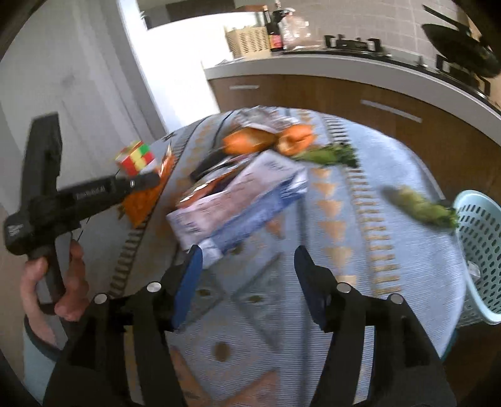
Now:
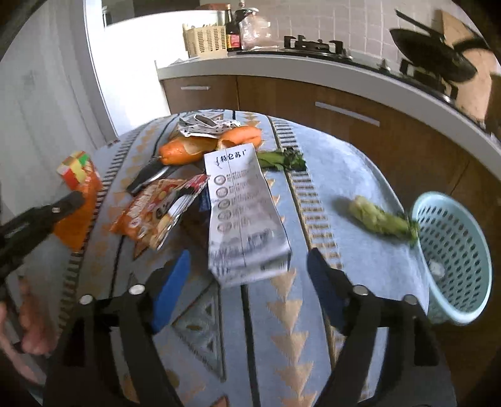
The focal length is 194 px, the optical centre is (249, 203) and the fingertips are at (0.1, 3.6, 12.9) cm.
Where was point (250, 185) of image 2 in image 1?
[308, 176]
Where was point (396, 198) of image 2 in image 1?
[439, 190]
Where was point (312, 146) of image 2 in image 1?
[361, 141]
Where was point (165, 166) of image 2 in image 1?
[228, 155]
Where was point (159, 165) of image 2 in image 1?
[221, 154]
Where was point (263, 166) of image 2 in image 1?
[319, 157]
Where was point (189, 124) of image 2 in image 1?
[250, 115]
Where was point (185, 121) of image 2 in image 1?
[245, 112]
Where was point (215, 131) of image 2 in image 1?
[273, 125]
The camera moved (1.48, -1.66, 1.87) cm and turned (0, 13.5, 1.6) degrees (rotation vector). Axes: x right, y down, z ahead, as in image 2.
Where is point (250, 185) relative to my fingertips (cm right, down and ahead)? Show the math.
In image 1: (308, 176)
Lens distortion: too large to triangulate
Depth ≈ 15.9 cm
Right of the camera = (x - centre x) * depth / focal length = (250 - 249) * 15.9 / 194 = 0.1 cm
Down from the camera = (y - centre y) * depth / focal length = (185 - 203) * 15.9 / 194 = -1.5 cm
From the fingertips = (right, down, depth) - fingertips = (0.1, -1.5, 15.9) - (0.1, 3.6, 12.9) = (0.0, -5.1, 3.0) cm
Would closing now pinch that exact spot? no
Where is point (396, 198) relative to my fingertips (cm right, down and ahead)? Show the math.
In image 1: (439, 190)
Lens distortion: too large to triangulate
Depth ≈ 18.0 cm
Right of the camera ≈ 17.3 cm
Down from the camera ≈ -0.6 cm
From the fingertips = (right, down, depth) - fingertips = (17.3, -0.6, 18.0) - (0.1, 3.6, 12.9) = (17.2, -4.2, 5.1) cm
Would closing now pinch that exact spot? no
